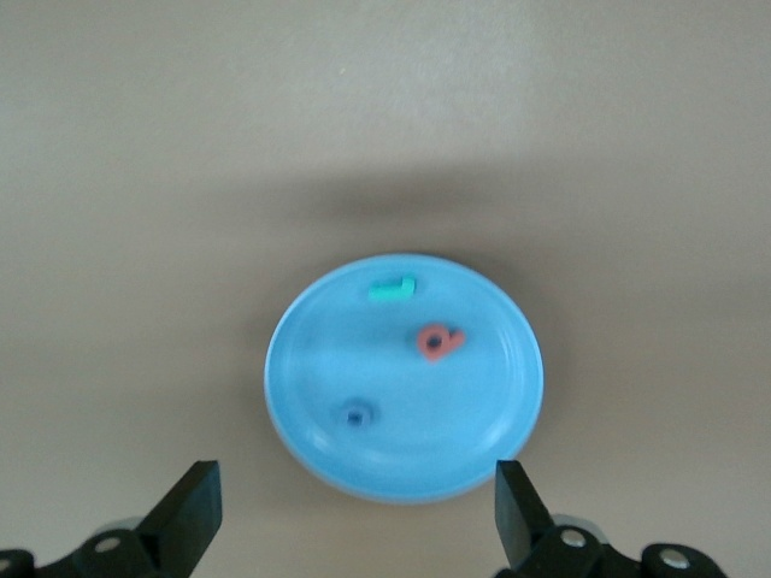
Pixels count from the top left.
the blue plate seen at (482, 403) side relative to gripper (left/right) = Right
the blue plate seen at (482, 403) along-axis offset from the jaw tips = 18.9 centimetres
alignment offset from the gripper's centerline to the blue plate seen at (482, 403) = 8.1 centimetres right, 3.8 centimetres down
